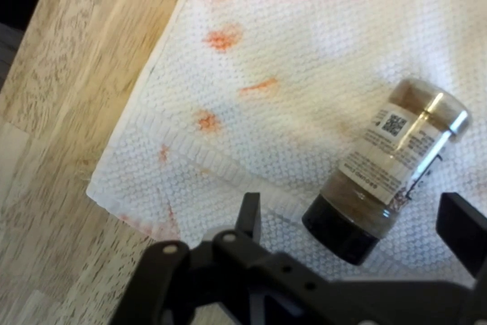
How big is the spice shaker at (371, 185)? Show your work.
Real size ≈ 10.3 cm
Endpoints: (325, 246), (444, 90)
Size in the image = √((444 - 325)² + (246 - 90)²) = 196 px
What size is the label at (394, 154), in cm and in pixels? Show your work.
Real size ≈ 4.7 cm
Endpoints: (367, 191), (424, 117)
Size in the image = √((424 - 367)² + (191 - 117)²) = 93 px
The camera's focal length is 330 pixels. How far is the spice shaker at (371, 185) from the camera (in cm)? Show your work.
Depth = focal length × real size / size in the image = 330 × 10.3 / 196 = 17.3 cm
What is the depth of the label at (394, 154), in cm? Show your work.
Depth = focal length × real size / size in the image = 330 × 4.7 / 93 = 16.7 cm
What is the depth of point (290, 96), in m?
0.211
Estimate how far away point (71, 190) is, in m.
0.231
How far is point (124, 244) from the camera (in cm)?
23.3
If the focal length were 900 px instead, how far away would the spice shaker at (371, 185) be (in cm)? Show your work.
Depth = focal length × real size / size in the image = 900 × 10.3 / 196 = 47.3 cm
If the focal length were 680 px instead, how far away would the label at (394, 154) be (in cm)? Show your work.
Depth = focal length × real size / size in the image = 680 × 4.7 / 93 = 34.4 cm
